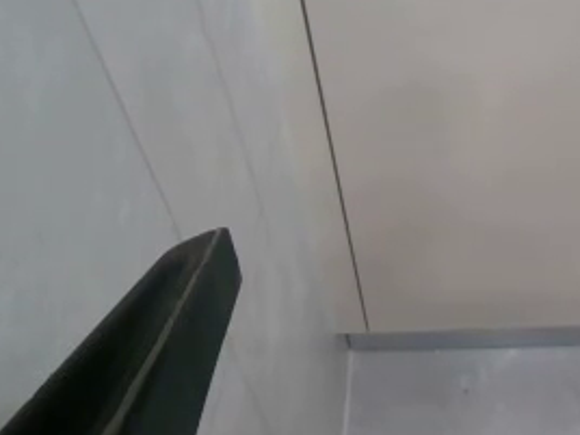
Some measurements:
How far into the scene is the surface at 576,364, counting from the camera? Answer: 74.6 cm
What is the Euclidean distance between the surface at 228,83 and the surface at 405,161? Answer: 18.4 cm
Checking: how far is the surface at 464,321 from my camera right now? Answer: 67.9 cm
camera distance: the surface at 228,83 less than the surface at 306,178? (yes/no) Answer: Yes
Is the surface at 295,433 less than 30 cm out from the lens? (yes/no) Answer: No
